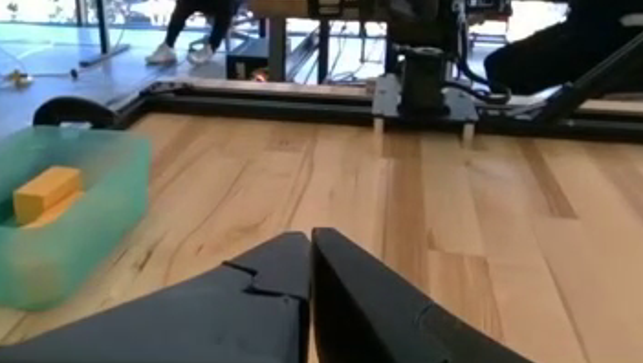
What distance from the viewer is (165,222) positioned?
1.660 feet

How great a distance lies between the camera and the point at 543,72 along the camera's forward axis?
7.403 feet

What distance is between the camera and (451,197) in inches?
22.87

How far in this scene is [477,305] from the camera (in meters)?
0.423

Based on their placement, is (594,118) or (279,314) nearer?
(279,314)

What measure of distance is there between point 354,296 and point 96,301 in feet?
1.196

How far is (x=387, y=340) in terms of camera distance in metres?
0.067

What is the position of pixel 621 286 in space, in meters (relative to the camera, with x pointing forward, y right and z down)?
(0.453, 0.212, 0.074)

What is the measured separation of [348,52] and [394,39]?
2.767 meters

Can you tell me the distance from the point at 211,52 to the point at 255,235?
400.3 cm

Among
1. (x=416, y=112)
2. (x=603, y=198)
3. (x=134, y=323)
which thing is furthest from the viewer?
(x=416, y=112)

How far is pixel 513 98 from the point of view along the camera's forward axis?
0.806 metres

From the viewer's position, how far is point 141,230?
1.607 feet

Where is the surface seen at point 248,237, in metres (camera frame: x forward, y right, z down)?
(0.490, -0.062, 0.046)

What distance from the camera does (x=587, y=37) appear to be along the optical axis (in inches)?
85.96

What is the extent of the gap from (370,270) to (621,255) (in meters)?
0.467

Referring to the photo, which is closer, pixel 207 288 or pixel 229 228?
pixel 207 288

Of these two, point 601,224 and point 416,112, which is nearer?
point 601,224

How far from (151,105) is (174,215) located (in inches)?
12.44

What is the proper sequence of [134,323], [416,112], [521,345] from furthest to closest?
[416,112] → [521,345] → [134,323]

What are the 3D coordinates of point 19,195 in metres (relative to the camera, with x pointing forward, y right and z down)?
(0.466, -0.250, 0.012)

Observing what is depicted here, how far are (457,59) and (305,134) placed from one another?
202 mm

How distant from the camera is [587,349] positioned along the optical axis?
1.271 ft
